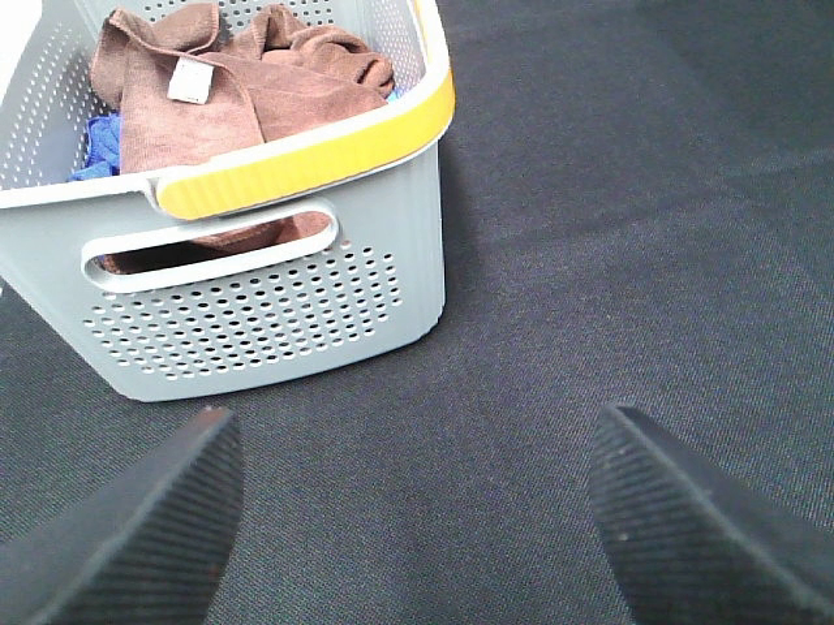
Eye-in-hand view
[INFO] the grey perforated basket at <258, 318> distance along gripper axis: 9 in
[INFO] left or right the grey perforated basket at <258, 318>: left
